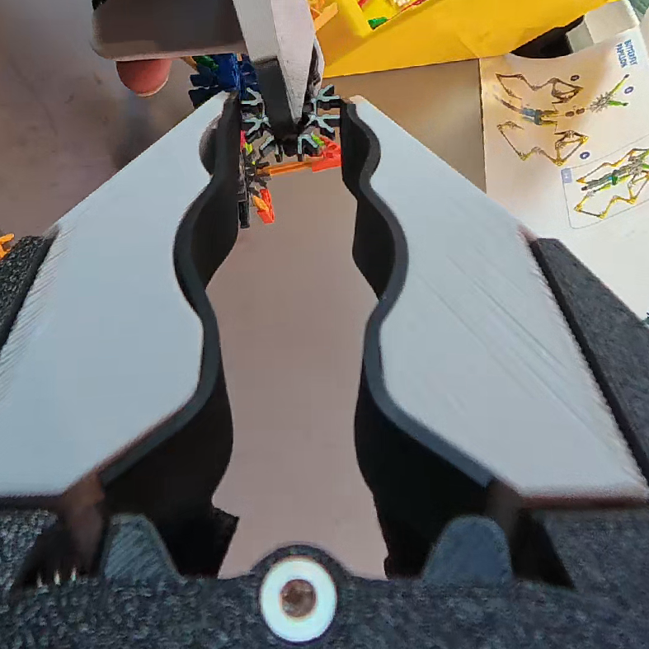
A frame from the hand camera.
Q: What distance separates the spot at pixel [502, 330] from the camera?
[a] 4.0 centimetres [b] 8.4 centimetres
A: b
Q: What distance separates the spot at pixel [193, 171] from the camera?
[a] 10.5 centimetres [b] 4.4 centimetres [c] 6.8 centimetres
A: a
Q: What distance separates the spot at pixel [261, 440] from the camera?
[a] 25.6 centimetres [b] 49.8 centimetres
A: a
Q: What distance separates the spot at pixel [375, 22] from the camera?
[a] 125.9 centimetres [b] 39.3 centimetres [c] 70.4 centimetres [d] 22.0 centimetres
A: b
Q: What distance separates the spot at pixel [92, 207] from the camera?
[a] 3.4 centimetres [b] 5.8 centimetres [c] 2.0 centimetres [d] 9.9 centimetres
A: d
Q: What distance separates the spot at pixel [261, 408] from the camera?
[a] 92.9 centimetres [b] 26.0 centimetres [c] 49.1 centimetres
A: b
